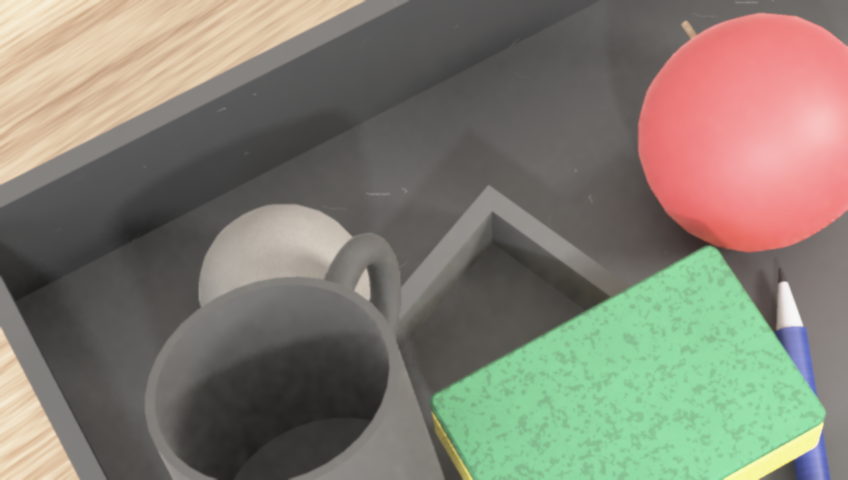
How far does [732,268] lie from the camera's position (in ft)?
2.591

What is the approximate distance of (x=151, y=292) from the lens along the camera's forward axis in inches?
31.17

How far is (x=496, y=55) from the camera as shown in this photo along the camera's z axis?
2.699 feet

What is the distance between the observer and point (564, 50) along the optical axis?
32.39 inches

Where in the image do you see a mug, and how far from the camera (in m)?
[293, 381], 0.718 m

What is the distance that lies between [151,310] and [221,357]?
100 mm

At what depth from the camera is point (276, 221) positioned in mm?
744

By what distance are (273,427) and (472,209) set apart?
0.101 meters

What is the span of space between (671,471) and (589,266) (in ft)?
0.286

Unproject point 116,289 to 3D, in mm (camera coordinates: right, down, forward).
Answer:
(-106, 17, 793)

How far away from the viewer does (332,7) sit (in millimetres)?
835

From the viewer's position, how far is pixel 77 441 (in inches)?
27.44

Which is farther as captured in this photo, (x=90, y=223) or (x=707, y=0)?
(x=707, y=0)

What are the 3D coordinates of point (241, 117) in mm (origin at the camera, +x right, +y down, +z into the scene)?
(-61, -41, 761)

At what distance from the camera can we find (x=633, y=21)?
0.826 m

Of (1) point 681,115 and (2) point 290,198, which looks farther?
(2) point 290,198

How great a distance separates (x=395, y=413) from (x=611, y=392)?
0.299 ft

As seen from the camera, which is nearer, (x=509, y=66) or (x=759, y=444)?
(x=759, y=444)
